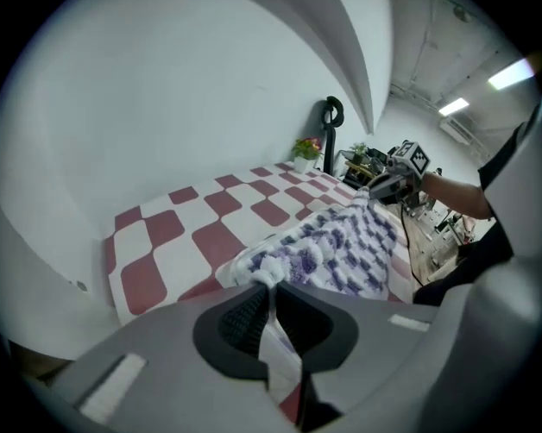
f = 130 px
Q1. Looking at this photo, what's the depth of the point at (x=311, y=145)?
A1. 44.5 centimeters.

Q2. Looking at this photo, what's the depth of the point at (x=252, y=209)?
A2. 29.6 centimeters.

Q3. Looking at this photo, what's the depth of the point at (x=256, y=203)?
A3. 31.4 centimeters.

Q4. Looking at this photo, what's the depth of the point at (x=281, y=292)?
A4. 9.4 centimeters.

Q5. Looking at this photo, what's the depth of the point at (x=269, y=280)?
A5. 10.1 centimeters.

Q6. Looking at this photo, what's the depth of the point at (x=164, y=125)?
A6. 21.3 centimeters.

